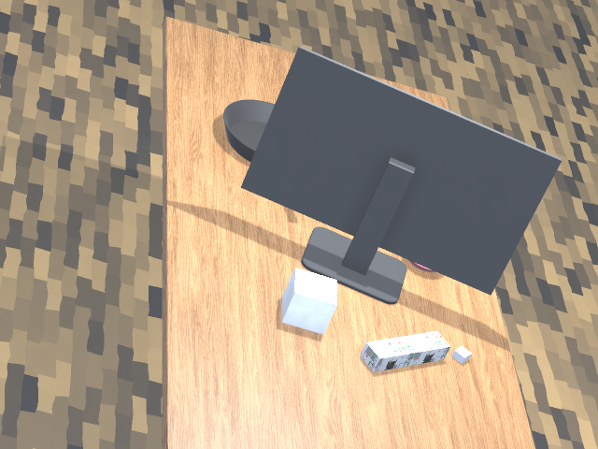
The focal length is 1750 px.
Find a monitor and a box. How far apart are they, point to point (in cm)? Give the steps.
Monitor: at (393, 181), depth ≈ 356.3 cm
Box: at (405, 351), depth ≈ 346.9 cm
Offset in the image plane ≈ 33.9 cm
Depth offset = 356.3 - 346.9 = 9.4 cm
Straight-line distance = √(offset in the image plane² + depth offset²) = √(33.9² + 9.4²) = 35.2 cm
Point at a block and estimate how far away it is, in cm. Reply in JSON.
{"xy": [462, 354], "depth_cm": 356.2}
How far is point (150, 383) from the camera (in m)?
4.352
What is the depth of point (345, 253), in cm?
373.0
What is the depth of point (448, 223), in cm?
361.6
